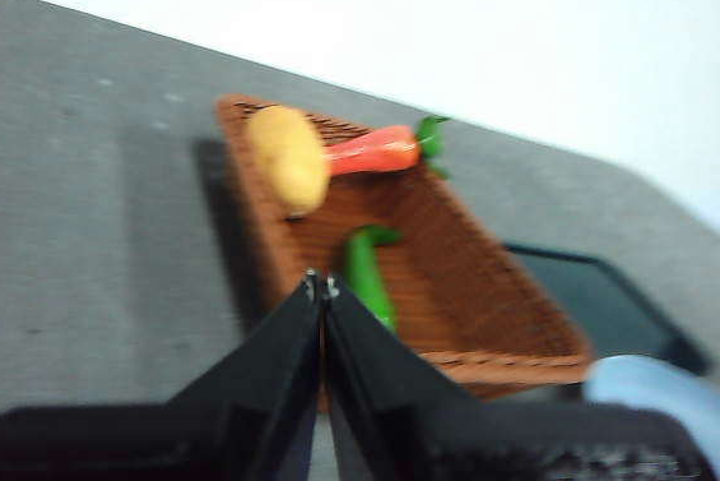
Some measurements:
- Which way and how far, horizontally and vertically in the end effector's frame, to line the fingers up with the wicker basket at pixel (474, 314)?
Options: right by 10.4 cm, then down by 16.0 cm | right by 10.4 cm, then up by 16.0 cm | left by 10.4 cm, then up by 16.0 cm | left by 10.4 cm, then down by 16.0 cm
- right by 10.4 cm, then down by 16.0 cm
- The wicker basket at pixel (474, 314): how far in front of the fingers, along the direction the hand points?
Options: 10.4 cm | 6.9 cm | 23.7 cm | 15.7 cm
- 23.7 cm
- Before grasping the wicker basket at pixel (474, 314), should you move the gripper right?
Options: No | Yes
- Yes
